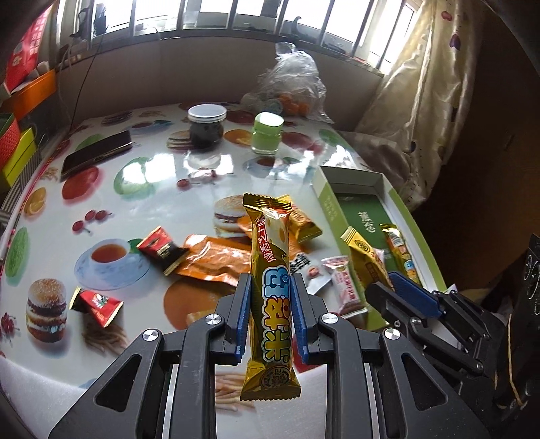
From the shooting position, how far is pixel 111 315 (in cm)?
14.3

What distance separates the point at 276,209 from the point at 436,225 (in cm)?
98.5

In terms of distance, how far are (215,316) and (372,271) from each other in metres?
0.12

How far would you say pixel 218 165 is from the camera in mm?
316

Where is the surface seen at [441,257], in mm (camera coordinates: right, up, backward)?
(812, -141, -719)

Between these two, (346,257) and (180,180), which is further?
(180,180)

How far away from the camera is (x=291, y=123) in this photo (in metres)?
0.47

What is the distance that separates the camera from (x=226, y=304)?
3.57 inches

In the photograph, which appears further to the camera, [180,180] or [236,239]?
[180,180]

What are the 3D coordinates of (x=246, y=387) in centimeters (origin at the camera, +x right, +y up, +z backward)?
(-1.1, -8.5, -8.6)

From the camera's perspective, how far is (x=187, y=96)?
472 mm

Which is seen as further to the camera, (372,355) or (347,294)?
(347,294)

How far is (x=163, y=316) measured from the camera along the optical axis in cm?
16.9

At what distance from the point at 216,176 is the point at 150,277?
175mm

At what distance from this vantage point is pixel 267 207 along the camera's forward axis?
13.6 centimetres

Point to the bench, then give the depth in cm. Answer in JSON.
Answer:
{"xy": [152, 176], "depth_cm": 27.5}

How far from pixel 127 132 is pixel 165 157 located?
0.14 meters

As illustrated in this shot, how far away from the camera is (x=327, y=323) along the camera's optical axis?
7.4 cm

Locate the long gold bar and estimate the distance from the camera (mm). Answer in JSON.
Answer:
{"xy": [270, 280], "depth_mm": 110}
